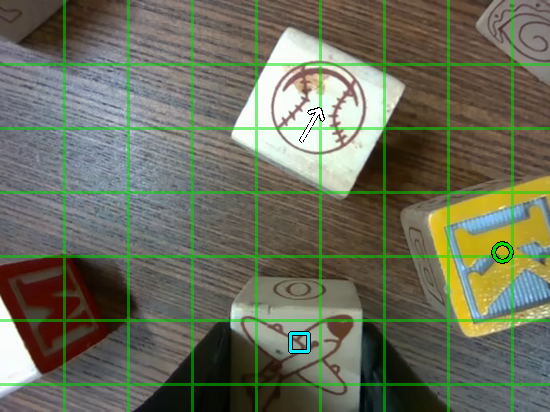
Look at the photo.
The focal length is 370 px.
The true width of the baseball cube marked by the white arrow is 0.030 m.
